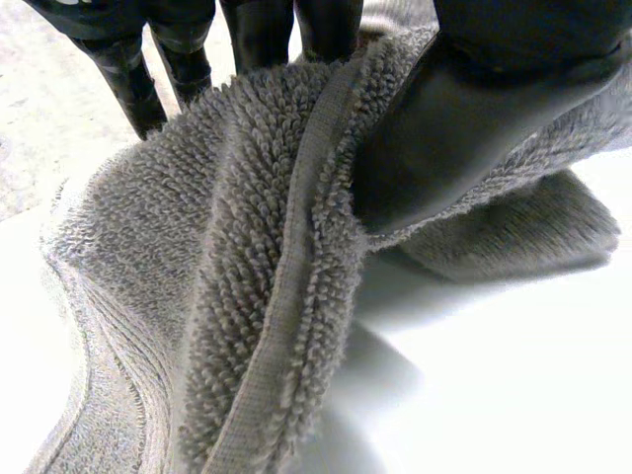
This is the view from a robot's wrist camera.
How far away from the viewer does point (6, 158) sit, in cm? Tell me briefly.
The camera sees point (6, 158) at a depth of 57.7 centimeters.
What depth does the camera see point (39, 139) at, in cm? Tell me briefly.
In this image, the depth of point (39, 139) is roughly 59.3 centimeters.
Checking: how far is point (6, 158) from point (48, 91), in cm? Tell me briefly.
The 3D distance between point (6, 158) and point (48, 91) comes to 11.9 centimeters.
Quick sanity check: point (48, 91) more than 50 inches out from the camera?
no
